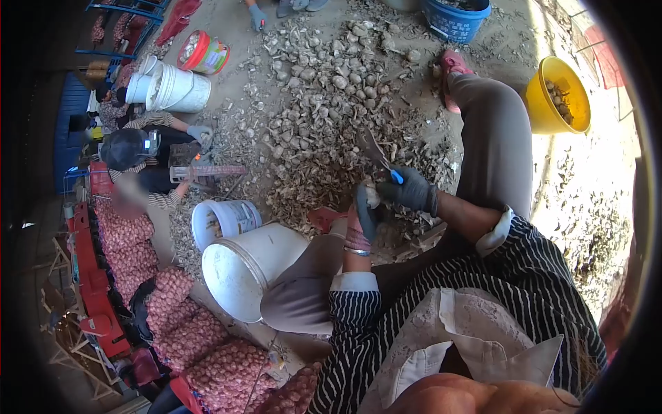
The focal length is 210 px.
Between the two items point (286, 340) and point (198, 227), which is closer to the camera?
point (198, 227)

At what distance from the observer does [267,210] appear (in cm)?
97.0

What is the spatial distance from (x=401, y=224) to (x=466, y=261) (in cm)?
39.0

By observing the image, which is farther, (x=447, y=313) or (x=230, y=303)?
(x=230, y=303)

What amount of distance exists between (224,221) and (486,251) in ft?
2.71

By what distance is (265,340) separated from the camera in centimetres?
113.4

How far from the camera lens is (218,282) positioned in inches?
28.25

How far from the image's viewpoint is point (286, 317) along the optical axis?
466 millimetres

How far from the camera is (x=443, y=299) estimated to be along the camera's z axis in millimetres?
261

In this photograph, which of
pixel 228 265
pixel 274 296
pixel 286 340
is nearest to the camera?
pixel 274 296

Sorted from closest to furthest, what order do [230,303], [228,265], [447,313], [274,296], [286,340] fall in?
[447,313] → [274,296] → [230,303] → [228,265] → [286,340]

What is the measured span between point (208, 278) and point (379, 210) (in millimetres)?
662

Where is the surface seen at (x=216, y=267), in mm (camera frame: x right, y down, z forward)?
(-434, 245, 721)

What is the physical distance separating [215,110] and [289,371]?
5.648ft

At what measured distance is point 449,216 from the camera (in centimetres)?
34.2

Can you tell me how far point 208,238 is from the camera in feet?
2.91

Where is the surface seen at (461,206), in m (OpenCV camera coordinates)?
(0.242, 0.003, 0.327)

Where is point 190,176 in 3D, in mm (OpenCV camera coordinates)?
(-551, -113, 718)

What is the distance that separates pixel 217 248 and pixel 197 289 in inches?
44.25

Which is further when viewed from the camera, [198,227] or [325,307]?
[198,227]

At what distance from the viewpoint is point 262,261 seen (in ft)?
1.99

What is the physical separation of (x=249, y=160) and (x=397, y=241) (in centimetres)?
74.7

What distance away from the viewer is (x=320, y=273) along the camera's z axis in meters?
0.53
